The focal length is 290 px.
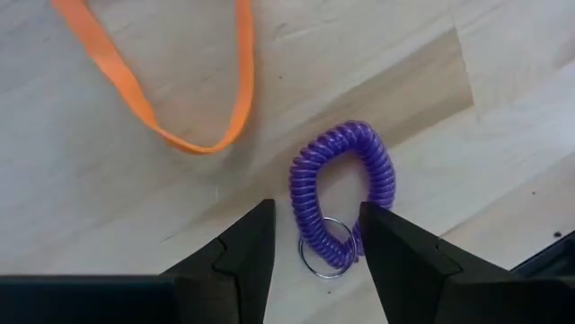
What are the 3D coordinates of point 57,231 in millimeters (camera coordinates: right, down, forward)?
(-75, 21, 93)

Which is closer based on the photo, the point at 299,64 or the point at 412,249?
the point at 412,249

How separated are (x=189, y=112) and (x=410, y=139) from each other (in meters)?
0.08

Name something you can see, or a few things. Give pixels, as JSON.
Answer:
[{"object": "orange band", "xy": [128, 88]}]

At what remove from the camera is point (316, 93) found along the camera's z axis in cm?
9.3

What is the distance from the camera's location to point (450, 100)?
104 millimetres

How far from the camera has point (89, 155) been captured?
3.38 inches

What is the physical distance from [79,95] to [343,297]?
0.12m

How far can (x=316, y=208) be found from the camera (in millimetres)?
102

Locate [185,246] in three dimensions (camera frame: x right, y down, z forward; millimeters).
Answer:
(-37, 29, 104)

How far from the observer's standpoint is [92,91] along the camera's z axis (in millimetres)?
80

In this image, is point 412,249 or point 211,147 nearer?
point 412,249

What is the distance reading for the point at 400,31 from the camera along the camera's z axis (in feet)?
0.30

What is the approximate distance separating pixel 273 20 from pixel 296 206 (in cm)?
5.8

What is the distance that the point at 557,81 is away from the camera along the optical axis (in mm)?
110

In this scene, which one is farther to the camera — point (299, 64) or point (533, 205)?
point (533, 205)

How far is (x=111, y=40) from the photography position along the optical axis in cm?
7.6
